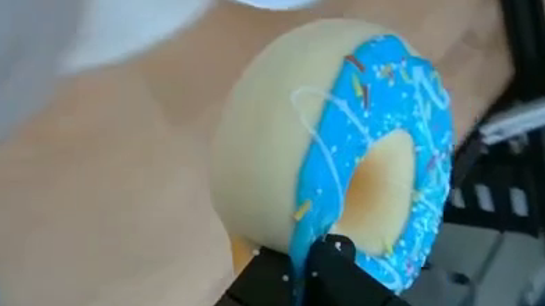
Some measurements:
[request] Give the depth of pixel (207, 11) relative to the camera. [centimeters] Number only.
[reply] 26.5
[request] If I'm looking through this camera, how far away is pixel (430, 20)? [centimeters] Number only.
[reply] 43.6
[request] I'd like to know which is nearer the camera: pixel (170, 32) or pixel (320, 53).
[reply] pixel (320, 53)
[request] From the camera, how far is pixel (296, 53)? [centimeters] Number only.
[reply] 10.3
[request] Could you check if pixel (401, 117) is closer to the camera than 7 cm?
[reply] No
[request] Please estimate how far pixel (296, 53) lies from pixel (170, 32). [centimeters] Number only.
[reply] 16.3
[request] Camera distance of pixel (67, 92)? [centimeters] Number only.
[reply] 21.0
